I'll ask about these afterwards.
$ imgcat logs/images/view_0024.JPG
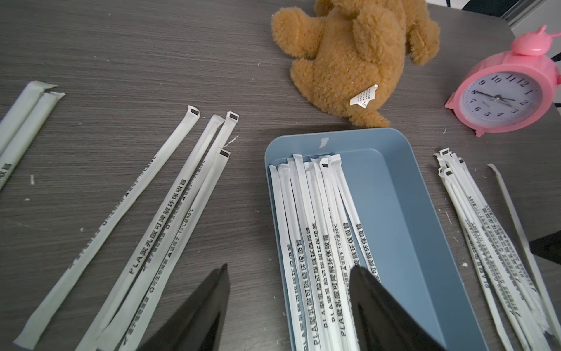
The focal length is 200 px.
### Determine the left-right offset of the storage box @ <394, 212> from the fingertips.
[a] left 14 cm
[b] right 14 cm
[b] right 14 cm

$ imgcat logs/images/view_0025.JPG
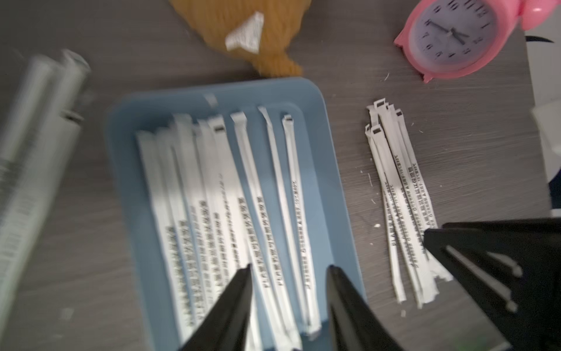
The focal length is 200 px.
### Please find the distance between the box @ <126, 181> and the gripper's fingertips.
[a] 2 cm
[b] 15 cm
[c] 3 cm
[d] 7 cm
[b] 15 cm

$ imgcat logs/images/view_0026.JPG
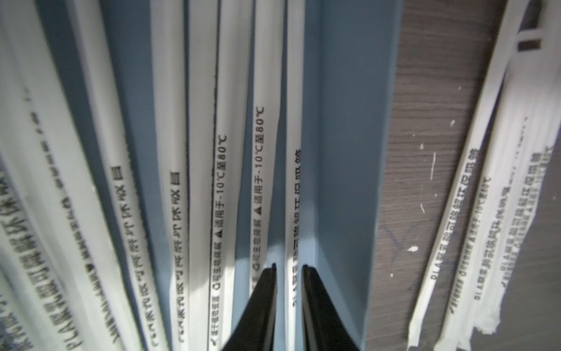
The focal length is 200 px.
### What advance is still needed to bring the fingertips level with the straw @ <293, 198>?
2 cm

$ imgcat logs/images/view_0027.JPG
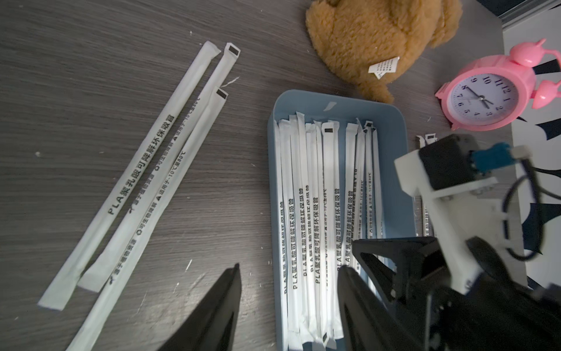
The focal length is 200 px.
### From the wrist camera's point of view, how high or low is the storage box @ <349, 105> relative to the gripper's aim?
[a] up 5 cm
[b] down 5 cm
[a] up 5 cm

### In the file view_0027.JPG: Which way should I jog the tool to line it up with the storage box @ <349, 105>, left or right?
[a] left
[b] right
[b] right

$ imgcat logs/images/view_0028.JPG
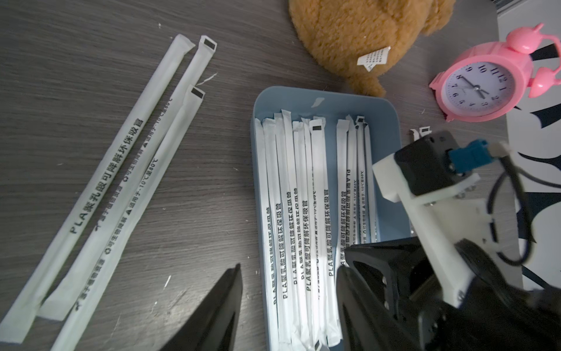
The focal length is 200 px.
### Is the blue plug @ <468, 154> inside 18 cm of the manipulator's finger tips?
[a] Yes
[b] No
[a] Yes

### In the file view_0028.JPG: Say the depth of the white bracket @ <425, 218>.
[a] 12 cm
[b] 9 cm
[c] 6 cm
[a] 12 cm

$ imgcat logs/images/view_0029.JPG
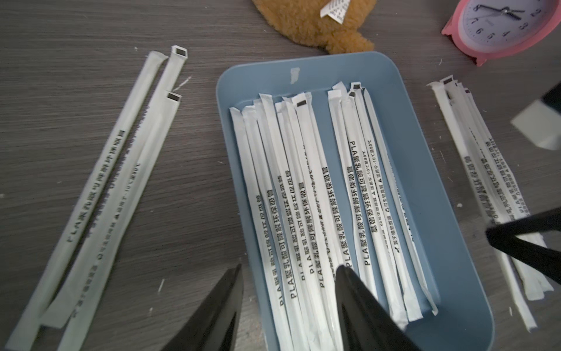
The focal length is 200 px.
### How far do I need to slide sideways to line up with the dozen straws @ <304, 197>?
right 2 cm

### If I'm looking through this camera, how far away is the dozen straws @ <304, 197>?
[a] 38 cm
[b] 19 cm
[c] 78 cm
[b] 19 cm

